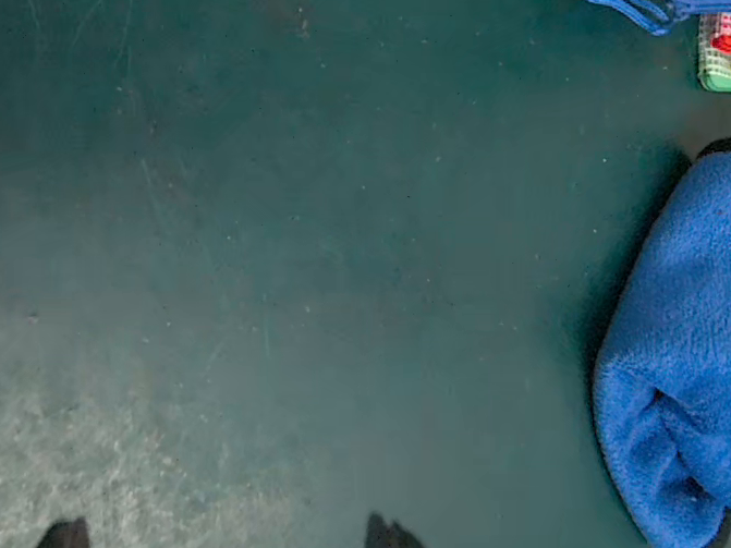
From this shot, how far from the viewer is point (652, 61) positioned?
31.8 cm

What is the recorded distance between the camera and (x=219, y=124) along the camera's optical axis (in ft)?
0.67

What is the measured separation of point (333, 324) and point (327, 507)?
0.183 ft

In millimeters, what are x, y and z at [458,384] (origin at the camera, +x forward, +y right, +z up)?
(277, 30, -34)

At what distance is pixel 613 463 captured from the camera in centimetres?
32.5

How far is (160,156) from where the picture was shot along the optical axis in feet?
0.64

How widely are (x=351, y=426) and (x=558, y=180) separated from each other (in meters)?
0.12

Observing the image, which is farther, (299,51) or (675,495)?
(675,495)

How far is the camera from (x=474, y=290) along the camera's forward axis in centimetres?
27.6

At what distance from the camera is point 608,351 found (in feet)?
1.02

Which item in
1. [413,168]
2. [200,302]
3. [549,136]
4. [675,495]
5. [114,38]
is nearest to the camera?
[114,38]

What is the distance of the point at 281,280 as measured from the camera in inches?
8.90

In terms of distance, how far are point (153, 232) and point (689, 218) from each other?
0.22 metres

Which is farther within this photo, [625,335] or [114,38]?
[625,335]

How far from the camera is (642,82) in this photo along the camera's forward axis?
316 millimetres

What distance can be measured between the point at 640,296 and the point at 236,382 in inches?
6.89

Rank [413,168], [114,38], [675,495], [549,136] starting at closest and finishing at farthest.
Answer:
[114,38] → [413,168] → [549,136] → [675,495]

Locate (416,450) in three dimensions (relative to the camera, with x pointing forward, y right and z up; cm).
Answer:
(26.9, 1.5, -5.5)

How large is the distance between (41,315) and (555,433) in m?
0.21

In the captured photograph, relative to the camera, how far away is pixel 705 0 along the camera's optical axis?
314 mm

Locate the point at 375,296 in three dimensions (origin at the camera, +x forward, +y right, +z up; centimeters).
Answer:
(24.9, 0.1, -0.6)

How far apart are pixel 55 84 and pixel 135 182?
0.108 feet

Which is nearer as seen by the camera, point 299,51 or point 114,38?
point 114,38
